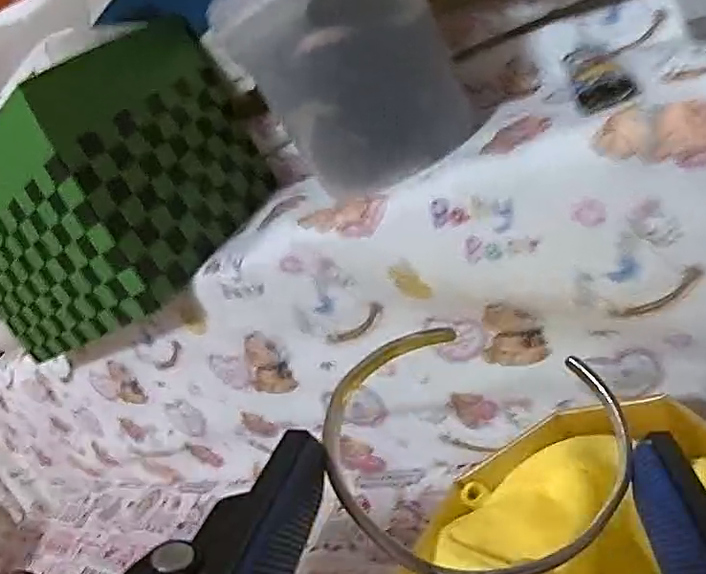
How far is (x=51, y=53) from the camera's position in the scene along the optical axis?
0.26m

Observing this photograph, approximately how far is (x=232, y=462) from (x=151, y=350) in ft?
0.31

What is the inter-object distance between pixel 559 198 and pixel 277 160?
0.714ft

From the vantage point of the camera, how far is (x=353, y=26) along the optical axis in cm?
20.8

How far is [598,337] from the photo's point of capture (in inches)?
8.31

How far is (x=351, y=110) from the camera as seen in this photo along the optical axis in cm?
22.4

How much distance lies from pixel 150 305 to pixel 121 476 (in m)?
0.27

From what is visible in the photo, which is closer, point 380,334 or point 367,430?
point 380,334

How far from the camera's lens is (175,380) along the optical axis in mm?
340

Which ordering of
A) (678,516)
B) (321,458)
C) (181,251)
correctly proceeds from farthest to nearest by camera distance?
(181,251), (321,458), (678,516)

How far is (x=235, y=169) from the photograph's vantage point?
340mm

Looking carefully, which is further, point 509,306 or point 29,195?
point 29,195

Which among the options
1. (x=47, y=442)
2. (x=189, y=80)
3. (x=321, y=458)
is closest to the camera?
(x=321, y=458)

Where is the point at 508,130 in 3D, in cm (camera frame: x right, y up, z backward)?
(5.8, 6.0, -21.3)

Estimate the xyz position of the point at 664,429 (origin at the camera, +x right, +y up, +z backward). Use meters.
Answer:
(0.112, -0.053, -0.187)

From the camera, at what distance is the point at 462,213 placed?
20.3 cm

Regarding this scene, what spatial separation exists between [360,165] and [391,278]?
4.8cm

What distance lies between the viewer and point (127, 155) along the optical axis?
276 millimetres

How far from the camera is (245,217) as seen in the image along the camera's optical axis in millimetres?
338

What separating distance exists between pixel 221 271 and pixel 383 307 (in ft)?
0.27

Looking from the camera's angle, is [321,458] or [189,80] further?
[189,80]

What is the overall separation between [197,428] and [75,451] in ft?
0.69

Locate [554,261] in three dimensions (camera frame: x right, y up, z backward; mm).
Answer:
(69, 9, -193)
